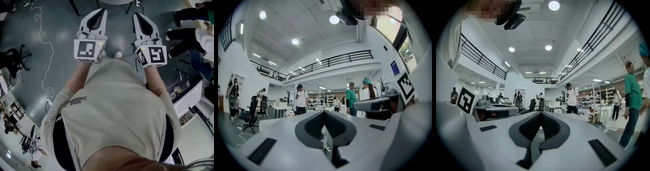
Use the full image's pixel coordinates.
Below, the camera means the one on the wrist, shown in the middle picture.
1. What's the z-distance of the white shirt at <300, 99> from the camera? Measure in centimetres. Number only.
185.2
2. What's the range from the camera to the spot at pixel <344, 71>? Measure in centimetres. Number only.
232.0
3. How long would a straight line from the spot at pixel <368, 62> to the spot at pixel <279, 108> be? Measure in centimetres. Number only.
429.6
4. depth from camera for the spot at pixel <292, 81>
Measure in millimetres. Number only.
3799
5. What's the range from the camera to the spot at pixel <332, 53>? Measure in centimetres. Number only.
325.6
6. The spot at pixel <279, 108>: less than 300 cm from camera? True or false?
true
